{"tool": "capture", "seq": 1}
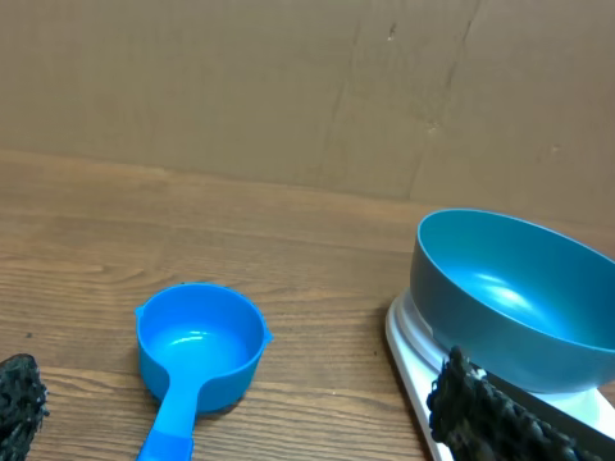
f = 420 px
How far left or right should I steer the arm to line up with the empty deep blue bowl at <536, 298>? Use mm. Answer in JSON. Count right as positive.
{"right_mm": 253}
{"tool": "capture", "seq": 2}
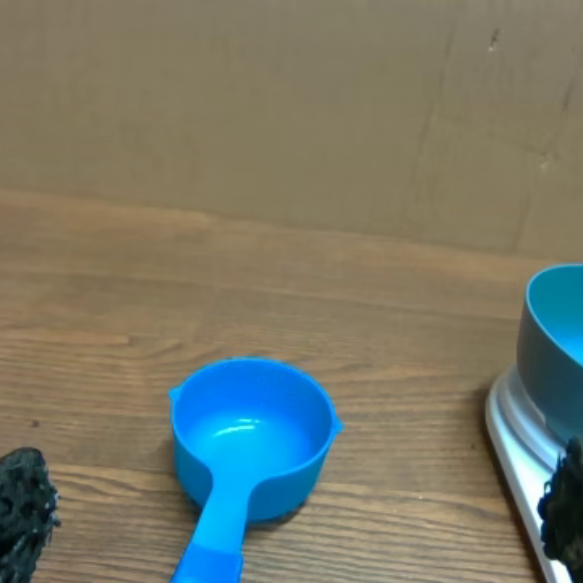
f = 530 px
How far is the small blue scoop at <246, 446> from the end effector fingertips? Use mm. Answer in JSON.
{"estimate_mm": 223}
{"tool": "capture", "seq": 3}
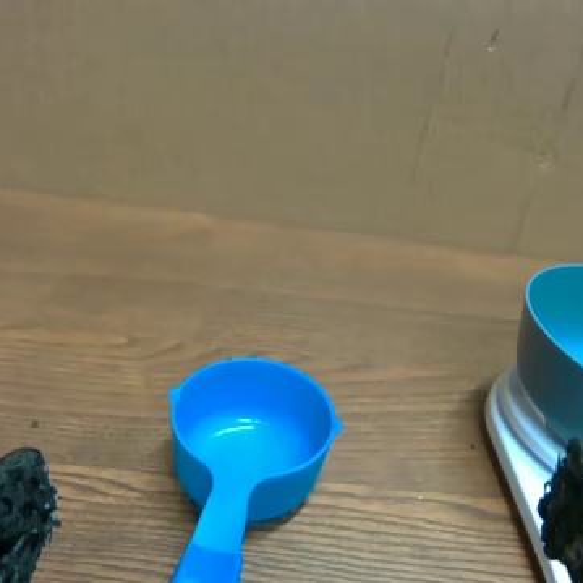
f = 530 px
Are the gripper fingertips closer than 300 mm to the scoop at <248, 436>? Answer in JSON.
{"estimate": true}
